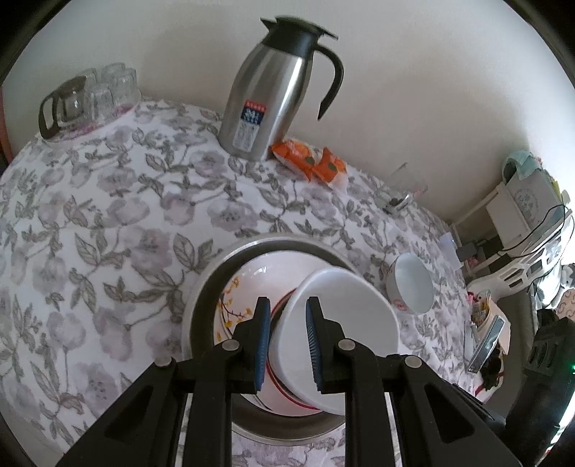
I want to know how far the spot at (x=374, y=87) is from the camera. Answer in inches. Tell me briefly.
About 14.8 inches.

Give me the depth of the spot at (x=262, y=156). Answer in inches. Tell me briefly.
Maybe 15.4 inches.

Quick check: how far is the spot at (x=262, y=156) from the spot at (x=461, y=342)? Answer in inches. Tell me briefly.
My estimate is 25.4 inches.

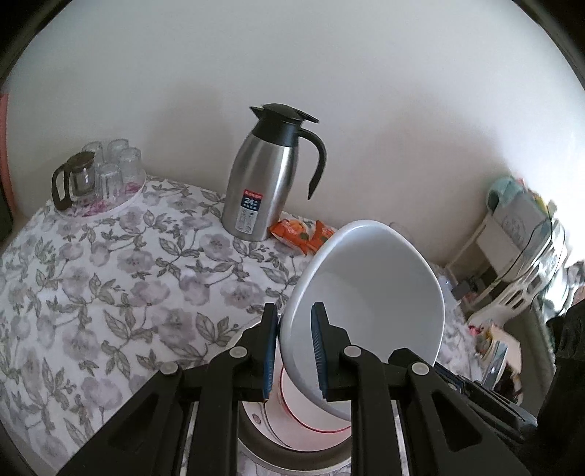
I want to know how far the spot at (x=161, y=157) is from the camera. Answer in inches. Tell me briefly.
About 19.6 inches.

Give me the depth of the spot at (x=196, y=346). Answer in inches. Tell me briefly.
Maybe 11.2 inches.

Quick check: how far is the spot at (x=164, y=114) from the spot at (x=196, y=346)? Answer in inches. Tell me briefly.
My estimate is 21.1 inches.

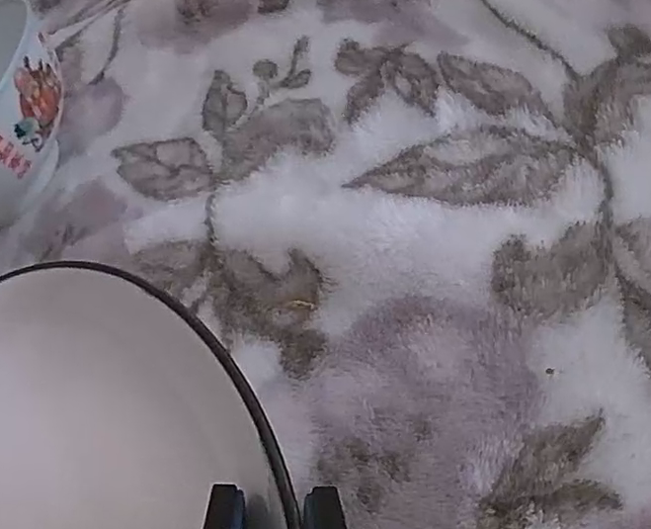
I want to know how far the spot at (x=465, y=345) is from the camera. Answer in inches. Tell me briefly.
About 5.1 inches.

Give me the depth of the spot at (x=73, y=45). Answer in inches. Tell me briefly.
Maybe 10.4 inches.

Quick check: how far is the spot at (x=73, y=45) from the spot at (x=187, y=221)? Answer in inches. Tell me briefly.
My estimate is 6.0 inches.

